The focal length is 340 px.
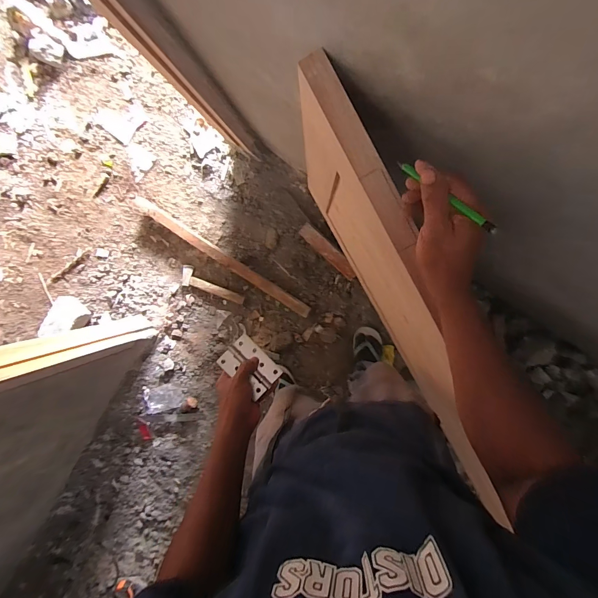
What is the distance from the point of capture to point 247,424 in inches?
21.35

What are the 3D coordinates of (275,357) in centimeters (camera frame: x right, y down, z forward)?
(-9.8, 24.4, 142.4)

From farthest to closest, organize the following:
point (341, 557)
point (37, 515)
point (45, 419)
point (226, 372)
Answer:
point (37, 515) > point (45, 419) > point (226, 372) > point (341, 557)

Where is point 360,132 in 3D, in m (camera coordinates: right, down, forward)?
(0.074, -0.200, 0.409)

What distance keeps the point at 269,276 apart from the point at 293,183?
37.3 centimetres

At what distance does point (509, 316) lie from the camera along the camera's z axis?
1.225 metres

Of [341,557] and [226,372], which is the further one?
[226,372]

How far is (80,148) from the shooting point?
147.2 centimetres

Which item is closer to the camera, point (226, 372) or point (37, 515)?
point (226, 372)

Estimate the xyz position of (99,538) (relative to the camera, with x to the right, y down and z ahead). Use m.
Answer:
(-0.872, 1.046, 1.491)

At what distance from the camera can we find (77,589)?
154.4 centimetres

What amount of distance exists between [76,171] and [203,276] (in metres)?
0.728

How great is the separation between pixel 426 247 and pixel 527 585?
28.0 cm

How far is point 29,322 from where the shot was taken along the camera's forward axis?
152.3cm

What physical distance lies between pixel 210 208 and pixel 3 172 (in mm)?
975

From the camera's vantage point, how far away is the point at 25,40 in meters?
1.399

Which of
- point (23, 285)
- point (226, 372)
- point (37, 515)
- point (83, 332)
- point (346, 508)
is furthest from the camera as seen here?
point (23, 285)

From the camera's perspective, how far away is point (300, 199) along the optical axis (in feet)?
4.321

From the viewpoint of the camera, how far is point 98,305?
1483 millimetres

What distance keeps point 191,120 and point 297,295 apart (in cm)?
82.5

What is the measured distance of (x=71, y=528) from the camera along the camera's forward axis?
59.48 inches

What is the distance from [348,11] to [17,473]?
1456 millimetres

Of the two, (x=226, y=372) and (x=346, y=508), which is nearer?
(x=346, y=508)
